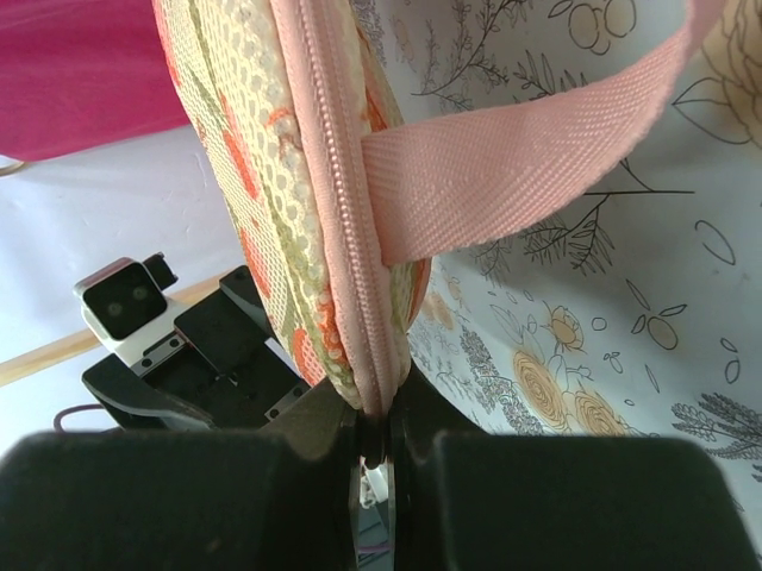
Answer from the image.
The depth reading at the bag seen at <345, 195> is 3 inches.
